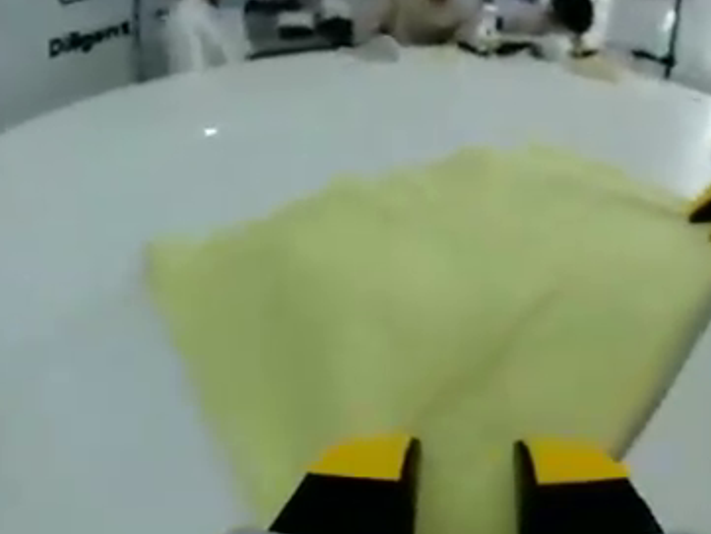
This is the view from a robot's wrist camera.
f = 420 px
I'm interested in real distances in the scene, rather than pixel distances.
* **d(point x=188, y=207, point x=253, y=95):** 37.9 cm.
* **spatial distance point x=461, y=306 to point x=485, y=306:** 1.1 cm.
* **sensor-to-point x=410, y=267 distance:** 21.1 cm.
* **farther item, point x=461, y=306 vs point x=188, y=207:** Point x=188, y=207.
* **point x=125, y=170 depth:** 36.0 cm.
* **point x=253, y=95 depth (from camera):** 59.2 cm.
* **camera range gap point x=192, y=231 over point x=485, y=306:** 7.2 cm.
